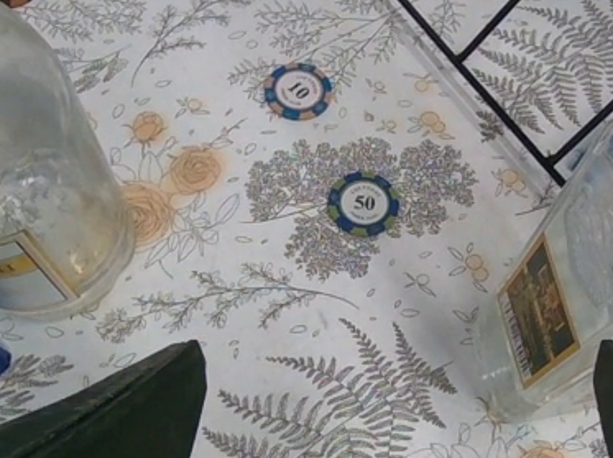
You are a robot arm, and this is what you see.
The poker chip near [362, 197] has a width of 40 millimetres.
The camera sees the poker chip near [362, 197] at a depth of 400 millimetres.
